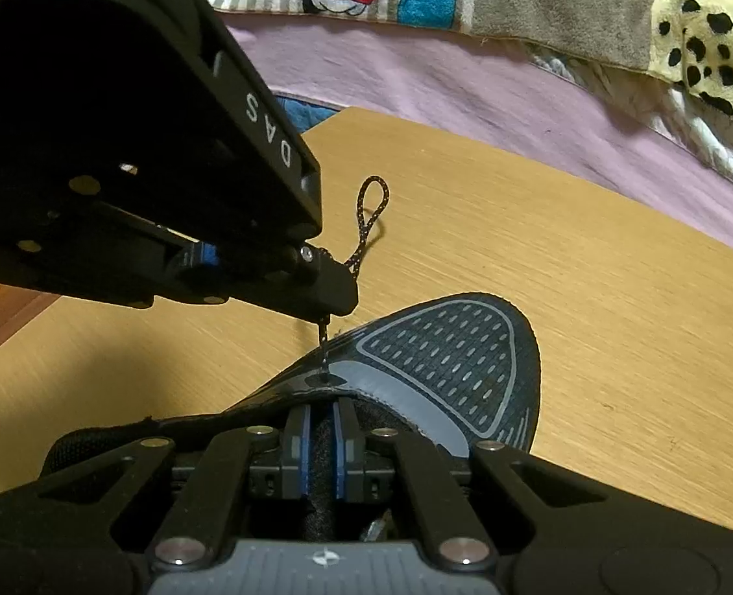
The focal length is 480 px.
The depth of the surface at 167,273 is 5.4 in.
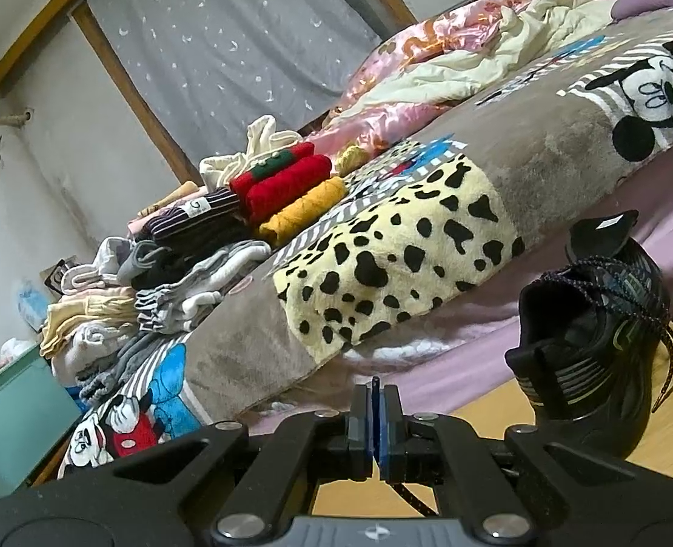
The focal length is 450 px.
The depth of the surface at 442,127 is 37.5 in.
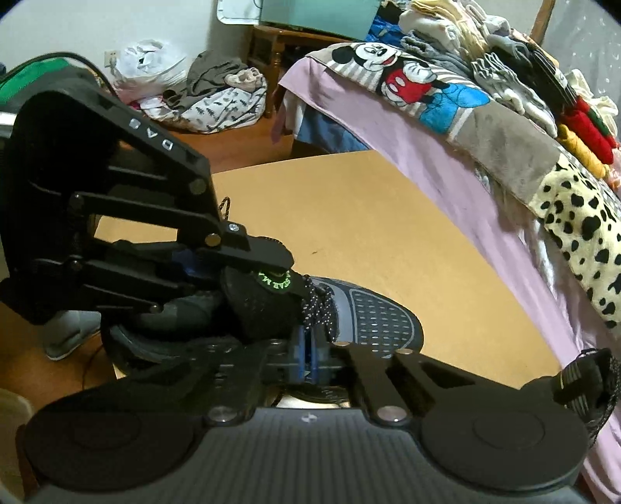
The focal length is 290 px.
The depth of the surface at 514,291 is 15.9 in.
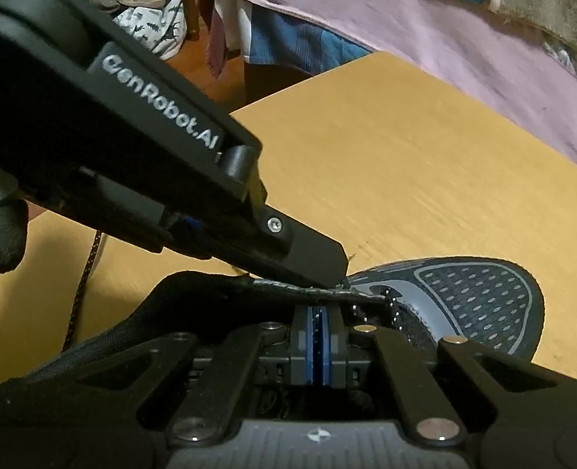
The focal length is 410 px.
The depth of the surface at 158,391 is 2.8 in.
